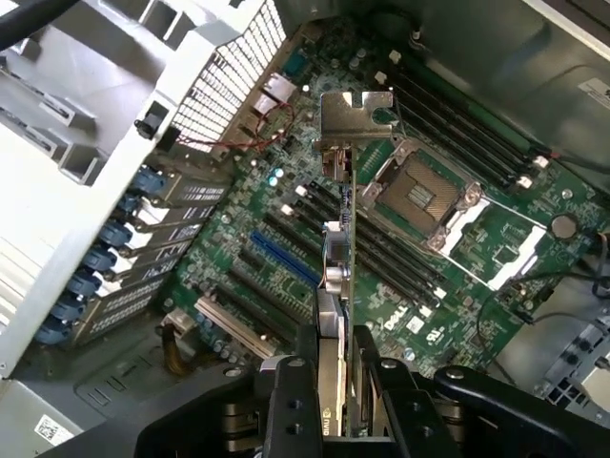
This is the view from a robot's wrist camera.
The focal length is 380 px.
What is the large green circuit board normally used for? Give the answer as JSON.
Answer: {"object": "green circuit board", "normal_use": "connecting the main parts of a computer so they can work together"}
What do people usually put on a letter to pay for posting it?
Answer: A postage stamp
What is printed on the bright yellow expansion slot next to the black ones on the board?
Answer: That slot is blue, not yellow.
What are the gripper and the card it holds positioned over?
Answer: The inside of an open computer case
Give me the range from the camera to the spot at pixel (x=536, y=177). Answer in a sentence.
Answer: The depth of the spot at pixel (x=536, y=177) is 316 mm.
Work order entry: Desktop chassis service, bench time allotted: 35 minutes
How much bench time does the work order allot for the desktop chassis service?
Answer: The work order allots 35 minutes of bench time.
